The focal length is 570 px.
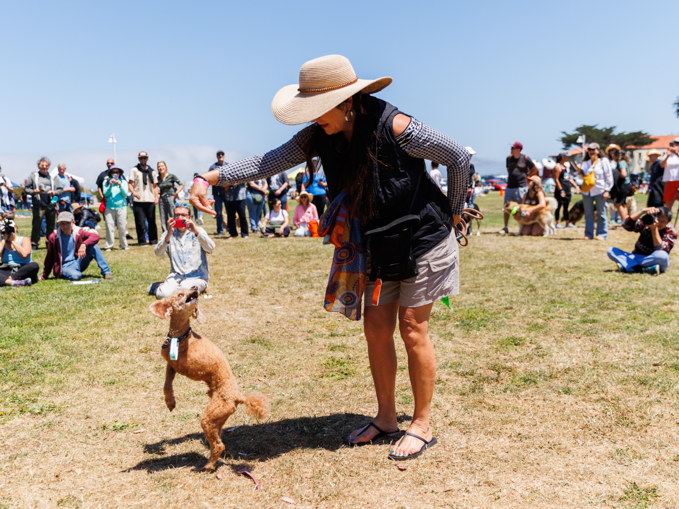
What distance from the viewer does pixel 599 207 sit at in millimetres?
11816

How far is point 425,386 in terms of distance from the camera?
3104 millimetres

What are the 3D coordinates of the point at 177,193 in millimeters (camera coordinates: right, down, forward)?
(-1540, -585, 5443)

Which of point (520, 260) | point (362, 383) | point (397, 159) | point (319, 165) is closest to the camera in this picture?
point (397, 159)

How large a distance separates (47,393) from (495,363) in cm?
334

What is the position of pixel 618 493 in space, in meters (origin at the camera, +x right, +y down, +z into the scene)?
(1.31, 1.12, 2.66)

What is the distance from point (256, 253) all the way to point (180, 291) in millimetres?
8177

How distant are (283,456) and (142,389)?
1.49 metres

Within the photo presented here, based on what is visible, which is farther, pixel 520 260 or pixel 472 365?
pixel 520 260

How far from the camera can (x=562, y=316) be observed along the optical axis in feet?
19.4

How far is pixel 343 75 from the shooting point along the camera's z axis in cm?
271

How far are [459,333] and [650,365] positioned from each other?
164 cm

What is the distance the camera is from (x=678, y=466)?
2.88 metres

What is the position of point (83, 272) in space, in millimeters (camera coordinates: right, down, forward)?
(-4046, 280, 9037)

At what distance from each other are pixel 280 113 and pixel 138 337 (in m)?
3.39

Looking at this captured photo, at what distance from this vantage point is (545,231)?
42.7 feet

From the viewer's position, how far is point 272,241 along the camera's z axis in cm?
1280

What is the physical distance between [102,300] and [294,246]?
528cm

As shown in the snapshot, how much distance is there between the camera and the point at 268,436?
3380 millimetres

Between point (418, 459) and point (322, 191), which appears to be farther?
point (322, 191)

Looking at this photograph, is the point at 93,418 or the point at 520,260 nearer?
the point at 93,418

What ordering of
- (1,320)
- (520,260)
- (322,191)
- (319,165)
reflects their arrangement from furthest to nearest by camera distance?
(322,191)
(520,260)
(1,320)
(319,165)

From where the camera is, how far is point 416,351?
9.98ft
